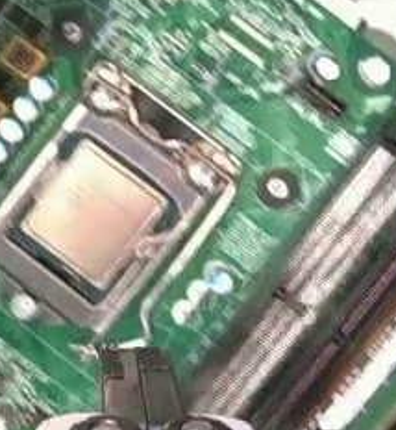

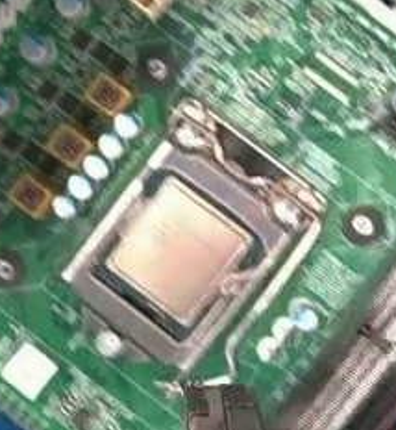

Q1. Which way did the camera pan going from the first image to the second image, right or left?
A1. left

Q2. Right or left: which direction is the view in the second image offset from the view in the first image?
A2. left

